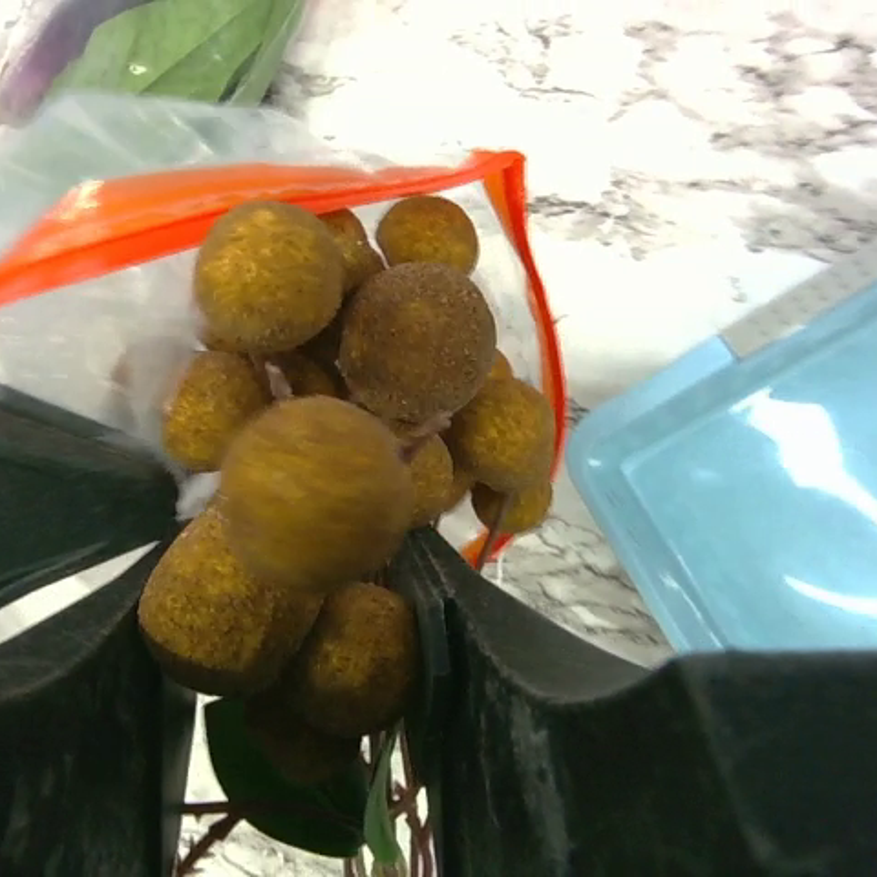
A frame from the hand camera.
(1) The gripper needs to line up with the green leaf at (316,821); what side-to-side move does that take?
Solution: 3 millimetres to the right.
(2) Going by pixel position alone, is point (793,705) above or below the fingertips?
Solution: In the frame, point (793,705) is below the fingertips.
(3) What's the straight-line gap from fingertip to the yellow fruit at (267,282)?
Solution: Around 65 millimetres to the yellow fruit at (267,282).
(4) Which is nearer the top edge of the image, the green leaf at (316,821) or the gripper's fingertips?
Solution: The gripper's fingertips are closer to the top edge than the green leaf at (316,821).
